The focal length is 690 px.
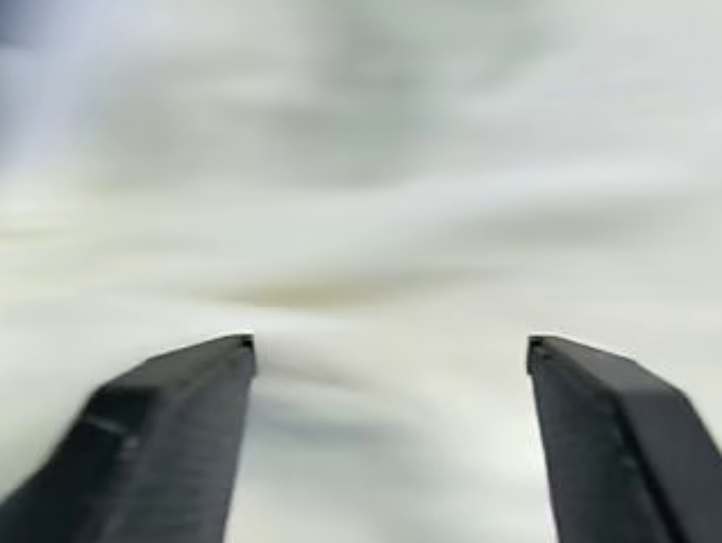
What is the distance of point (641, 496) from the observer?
0.060 meters

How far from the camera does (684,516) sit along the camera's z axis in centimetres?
5.6

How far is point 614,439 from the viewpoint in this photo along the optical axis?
0.218 feet

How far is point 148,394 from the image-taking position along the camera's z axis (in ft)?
0.240

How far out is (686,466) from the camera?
0.061 m

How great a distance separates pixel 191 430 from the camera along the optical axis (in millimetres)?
77

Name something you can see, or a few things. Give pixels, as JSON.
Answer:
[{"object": "T-shirt", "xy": [695, 67]}]

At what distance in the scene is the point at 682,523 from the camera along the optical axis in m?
0.056

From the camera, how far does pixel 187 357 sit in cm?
8.9
